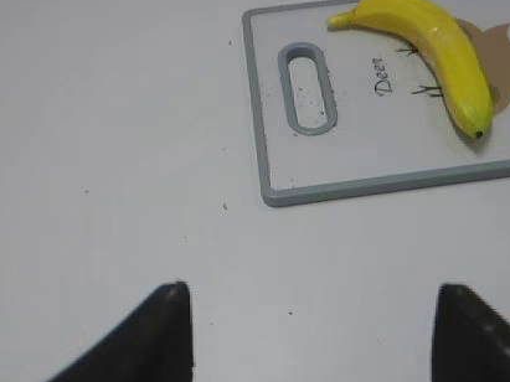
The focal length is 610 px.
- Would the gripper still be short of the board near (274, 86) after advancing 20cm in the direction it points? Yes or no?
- yes
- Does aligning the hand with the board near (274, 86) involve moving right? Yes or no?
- no
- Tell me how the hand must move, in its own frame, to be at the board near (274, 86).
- left 2.5cm / down 4.7cm / forward 40.6cm
